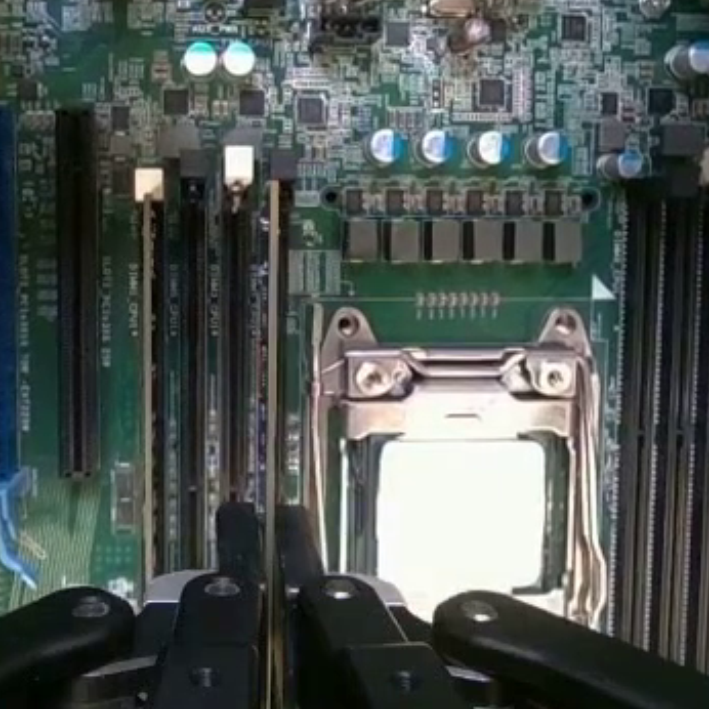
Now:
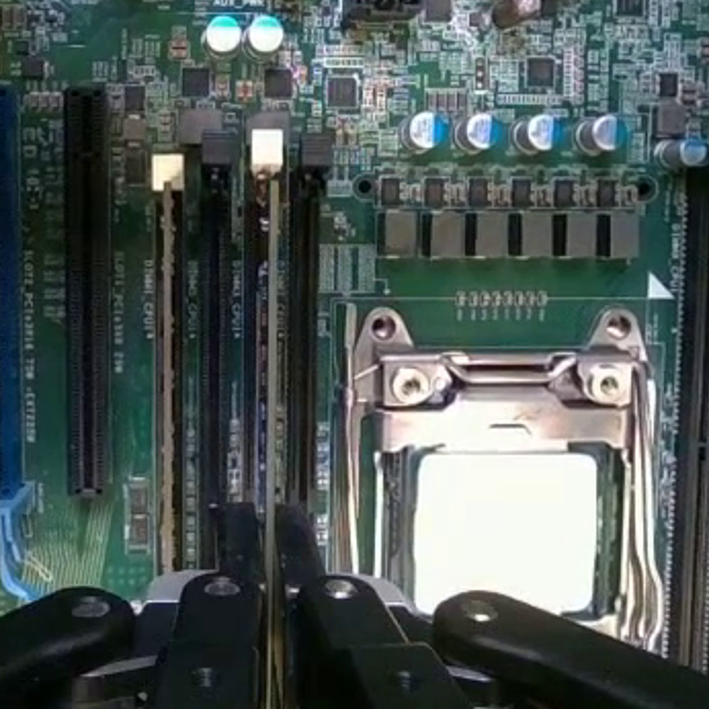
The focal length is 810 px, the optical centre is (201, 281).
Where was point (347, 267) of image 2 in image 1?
[315, 270]
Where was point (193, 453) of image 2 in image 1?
[175, 441]
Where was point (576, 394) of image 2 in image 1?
[526, 386]
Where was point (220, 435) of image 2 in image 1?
[198, 424]
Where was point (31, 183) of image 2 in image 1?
[26, 194]
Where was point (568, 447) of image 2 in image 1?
[518, 436]
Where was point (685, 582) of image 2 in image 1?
[627, 560]
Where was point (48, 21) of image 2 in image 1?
[41, 46]
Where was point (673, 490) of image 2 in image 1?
[616, 476]
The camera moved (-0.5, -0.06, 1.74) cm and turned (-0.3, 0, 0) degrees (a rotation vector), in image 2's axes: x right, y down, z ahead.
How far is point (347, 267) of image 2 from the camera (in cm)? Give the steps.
Match in image 1: (315, 270)
Lens distortion: small
With the camera's turn undone = (315, 270) rotated by (0.3, 0, 0) degrees = (315, 266)
Shift in x = 315 - 347 = -32 px
Pixels from centre = 315 - 201 = 114 px
Depth = (focal length * move right - pixels from centre * move ahead) / shift = (810 * (-0.5) - 114 * 1.74) / (-32) = (-405 - 198.36) / (-32) = -603.36 / (-32) = 18.9 cm
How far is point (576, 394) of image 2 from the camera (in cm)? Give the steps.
Match in image 1: (526, 386)
Lens distortion: small
With the camera's turn undone = (526, 386) rotated by (0.3, 0, 0) degrees = (526, 382)
Shift in x = 526 - 576 = -50 px
Pixels from centre = 526 - 201 = 325 px
Depth = (focal length * move right - pixels from centre * move ahead) / shift = (810 * (-0.5) - 325 * 1.74) / (-50) = (-405 - 565.5) / (-50) = -970.5 / (-50) = 19.4 cm
